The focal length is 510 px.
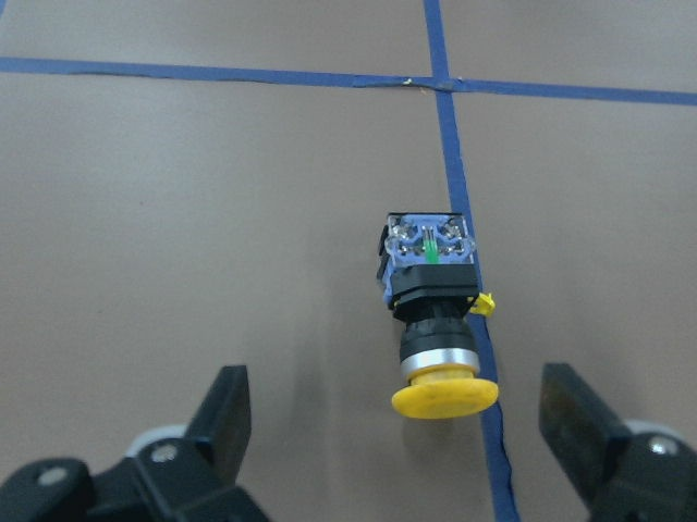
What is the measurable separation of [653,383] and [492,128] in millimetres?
147

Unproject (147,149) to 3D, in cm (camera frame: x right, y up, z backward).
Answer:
(-10.0, 5.3, -24.3)

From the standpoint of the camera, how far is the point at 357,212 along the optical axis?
9.51 inches

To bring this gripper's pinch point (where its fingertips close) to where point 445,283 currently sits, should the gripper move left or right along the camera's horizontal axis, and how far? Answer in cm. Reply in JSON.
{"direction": "right", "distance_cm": 2.3}

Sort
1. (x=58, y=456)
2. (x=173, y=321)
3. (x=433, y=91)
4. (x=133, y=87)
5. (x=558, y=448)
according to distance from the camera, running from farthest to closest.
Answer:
(x=433, y=91) → (x=133, y=87) → (x=173, y=321) → (x=58, y=456) → (x=558, y=448)

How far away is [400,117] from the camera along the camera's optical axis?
0.890ft

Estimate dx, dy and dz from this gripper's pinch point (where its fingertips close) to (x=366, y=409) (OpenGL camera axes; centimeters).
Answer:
(-0.8, -2.0, -4.1)

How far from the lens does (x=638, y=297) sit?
0.783 feet

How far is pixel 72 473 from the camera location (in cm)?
9.7

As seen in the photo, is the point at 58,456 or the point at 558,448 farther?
the point at 58,456

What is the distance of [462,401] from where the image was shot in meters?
0.18

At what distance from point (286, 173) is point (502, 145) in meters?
0.12

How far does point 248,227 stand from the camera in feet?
0.76

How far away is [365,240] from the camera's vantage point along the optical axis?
0.771 ft

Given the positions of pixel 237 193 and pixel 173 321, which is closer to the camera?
pixel 173 321

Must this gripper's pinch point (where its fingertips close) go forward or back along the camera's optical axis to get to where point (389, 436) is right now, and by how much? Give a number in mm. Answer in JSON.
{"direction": "forward", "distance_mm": 37}

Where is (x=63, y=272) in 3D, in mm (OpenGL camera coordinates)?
(-121, -5, -210)

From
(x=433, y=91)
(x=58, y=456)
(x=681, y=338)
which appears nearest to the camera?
(x=58, y=456)

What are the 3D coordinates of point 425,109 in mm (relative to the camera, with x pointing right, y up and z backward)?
(37, 82, -276)

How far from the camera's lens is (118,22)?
0.911 ft

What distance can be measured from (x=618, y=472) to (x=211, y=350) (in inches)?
5.98

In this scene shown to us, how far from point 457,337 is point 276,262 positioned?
8.6 cm

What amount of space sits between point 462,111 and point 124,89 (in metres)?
0.18

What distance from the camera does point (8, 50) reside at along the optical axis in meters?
0.26

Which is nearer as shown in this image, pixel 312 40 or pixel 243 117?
pixel 243 117

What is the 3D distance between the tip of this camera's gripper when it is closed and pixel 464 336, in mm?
43

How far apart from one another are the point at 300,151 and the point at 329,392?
0.392 feet
